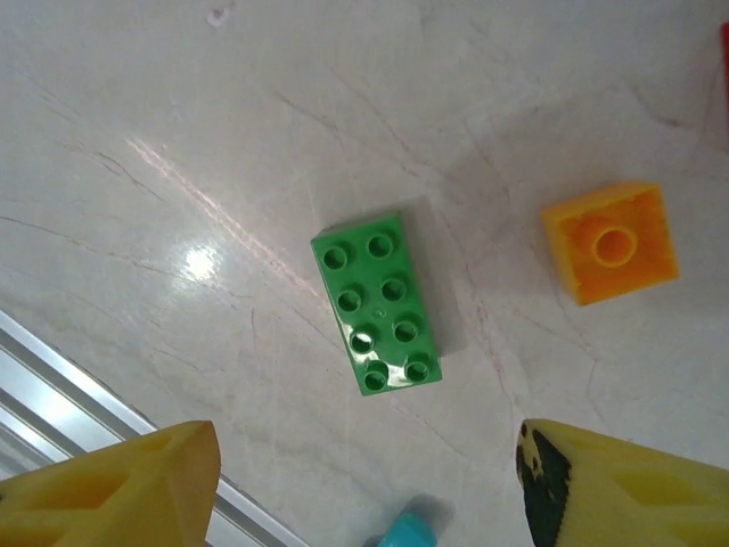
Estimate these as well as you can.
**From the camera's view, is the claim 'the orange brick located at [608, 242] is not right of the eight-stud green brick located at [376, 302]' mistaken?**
Yes.

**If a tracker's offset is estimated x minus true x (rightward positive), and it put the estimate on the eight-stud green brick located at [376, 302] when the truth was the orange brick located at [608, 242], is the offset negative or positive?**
Negative.

